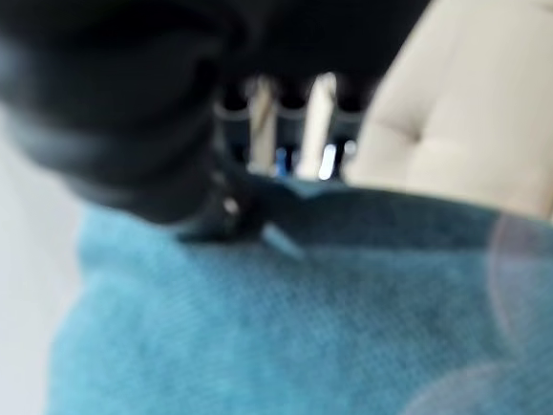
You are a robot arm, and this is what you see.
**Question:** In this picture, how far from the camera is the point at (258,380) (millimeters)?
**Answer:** Approximately 81 millimeters.

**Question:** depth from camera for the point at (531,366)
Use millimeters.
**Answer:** Roughly 81 millimeters from the viewpoint.

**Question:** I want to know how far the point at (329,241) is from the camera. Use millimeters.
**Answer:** About 89 millimeters.

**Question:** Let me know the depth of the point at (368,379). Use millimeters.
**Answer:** The point at (368,379) sits about 78 millimeters away.

